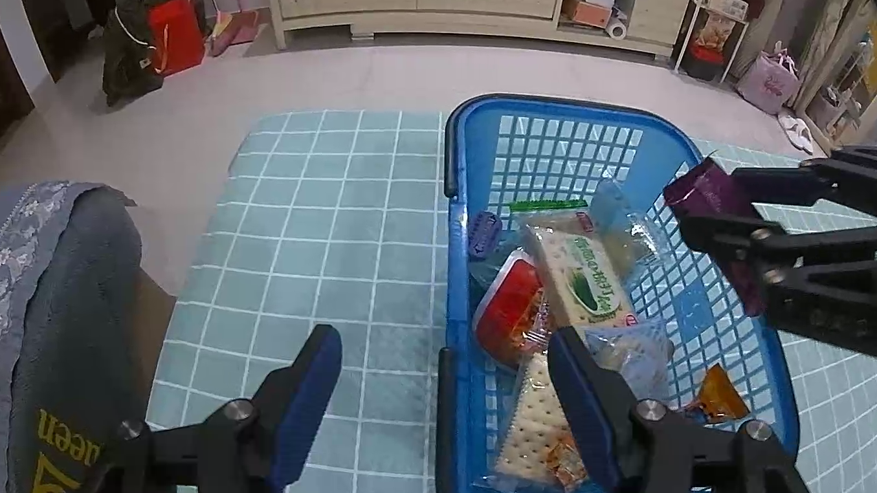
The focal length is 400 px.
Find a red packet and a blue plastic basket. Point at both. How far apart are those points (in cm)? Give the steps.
Red packet: pixel (510, 304), depth: about 25.5 cm
Blue plastic basket: pixel (566, 129), depth: about 26.6 cm
Offset across the image: about 12.7 cm
Depth offset = 26.6 - 25.5 = 1.1 cm
Straight-line distance = sqrt(offset across the image^2 + depth offset^2) = sqrt(12.7^2 + 1.1^2) = 12.7 cm
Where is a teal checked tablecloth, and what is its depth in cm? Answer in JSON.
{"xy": [333, 207], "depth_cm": 35.6}
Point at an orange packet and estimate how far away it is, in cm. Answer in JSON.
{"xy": [721, 398], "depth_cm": 16.3}
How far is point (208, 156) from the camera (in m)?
1.049
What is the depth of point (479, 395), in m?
0.256
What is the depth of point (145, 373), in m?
0.451
